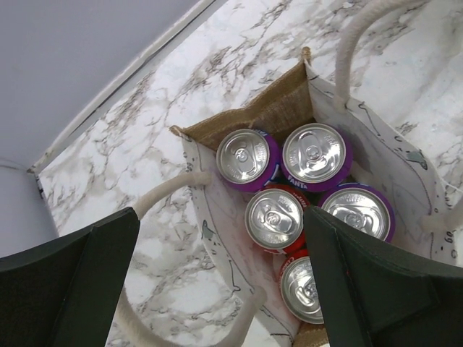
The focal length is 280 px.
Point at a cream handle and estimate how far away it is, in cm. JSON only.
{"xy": [140, 335], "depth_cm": 14.1}
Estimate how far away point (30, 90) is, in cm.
45.3
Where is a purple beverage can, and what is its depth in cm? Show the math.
Pixel: (356, 204)
Edge pixels: (332, 190), (395, 226)
Span in the image = √((395 − 332)² + (226 − 190)²) = 73 px
Physical span ≈ 5.6 cm
Depth = focal length × physical span / span in the image = 280 × 5.6 / 73 = 21.5 cm
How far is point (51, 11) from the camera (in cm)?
38.0
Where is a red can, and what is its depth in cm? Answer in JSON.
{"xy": [273, 215], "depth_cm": 25.3}
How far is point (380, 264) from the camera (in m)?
0.074
